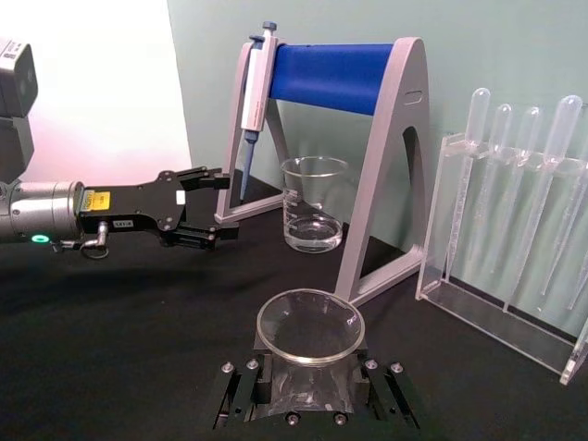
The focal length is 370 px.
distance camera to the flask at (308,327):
6.6 in
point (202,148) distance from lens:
39.4 in
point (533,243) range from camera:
14.5 in
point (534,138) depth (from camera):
11.8 in
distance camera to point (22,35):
30.5 in
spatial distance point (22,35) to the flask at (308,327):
37.7 in
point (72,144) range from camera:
35.5 in
